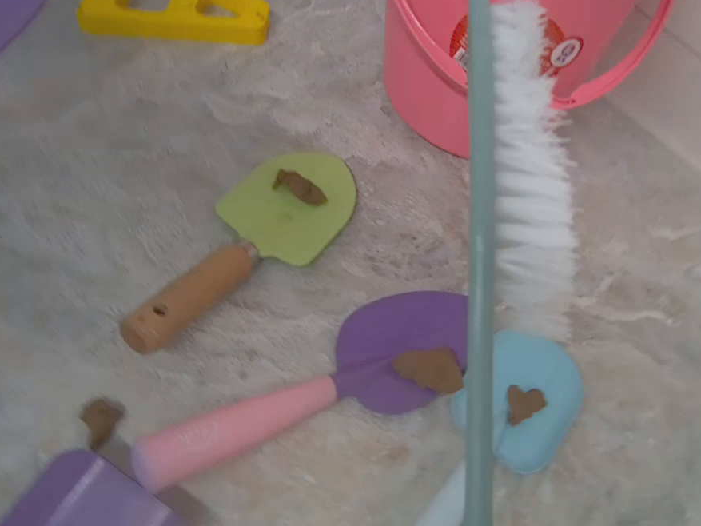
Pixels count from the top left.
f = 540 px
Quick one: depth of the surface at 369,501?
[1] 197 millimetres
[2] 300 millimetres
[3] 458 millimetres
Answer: 2
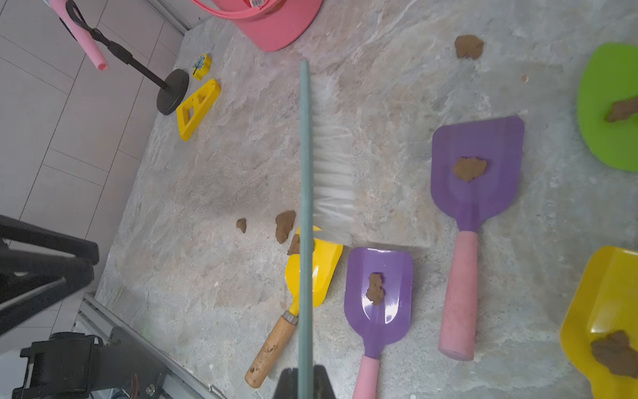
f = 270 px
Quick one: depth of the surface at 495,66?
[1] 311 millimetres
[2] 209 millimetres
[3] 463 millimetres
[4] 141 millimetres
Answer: 1
